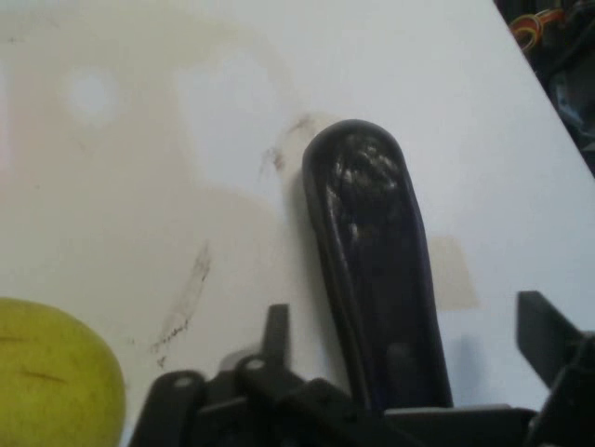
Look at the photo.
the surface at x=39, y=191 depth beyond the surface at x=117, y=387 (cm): 5.0
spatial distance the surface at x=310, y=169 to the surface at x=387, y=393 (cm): 8.7
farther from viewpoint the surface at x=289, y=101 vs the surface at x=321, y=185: surface at x=289, y=101
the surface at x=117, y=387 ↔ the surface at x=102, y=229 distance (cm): 7.3
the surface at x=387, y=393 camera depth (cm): 19.5
